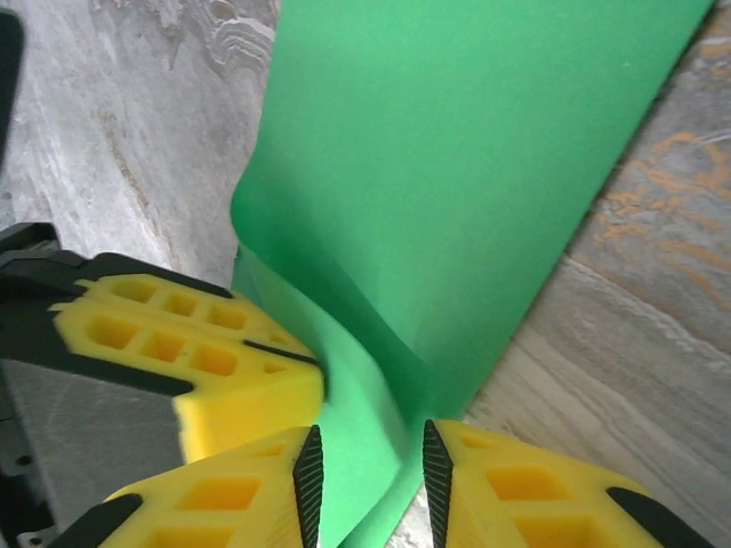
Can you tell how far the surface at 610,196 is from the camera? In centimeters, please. 7.1 centimeters
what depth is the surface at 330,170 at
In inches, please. 4.6 inches
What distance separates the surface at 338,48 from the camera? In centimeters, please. 10.6 centimeters
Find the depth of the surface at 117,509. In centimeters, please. 6.1 centimeters
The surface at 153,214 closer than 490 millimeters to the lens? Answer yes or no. yes
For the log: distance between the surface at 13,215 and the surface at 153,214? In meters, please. 0.421 meters
